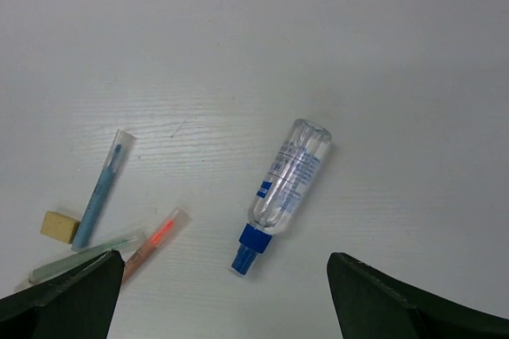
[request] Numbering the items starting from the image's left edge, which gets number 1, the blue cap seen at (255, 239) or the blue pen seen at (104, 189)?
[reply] The blue pen.
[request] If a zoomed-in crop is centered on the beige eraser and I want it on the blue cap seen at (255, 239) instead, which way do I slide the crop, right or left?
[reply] Right.
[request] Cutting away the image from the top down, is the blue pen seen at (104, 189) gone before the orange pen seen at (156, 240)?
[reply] Yes.
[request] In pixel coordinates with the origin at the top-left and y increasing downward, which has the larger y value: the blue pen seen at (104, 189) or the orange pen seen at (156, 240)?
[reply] The orange pen.
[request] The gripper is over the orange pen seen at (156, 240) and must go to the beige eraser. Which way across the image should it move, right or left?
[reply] Left.
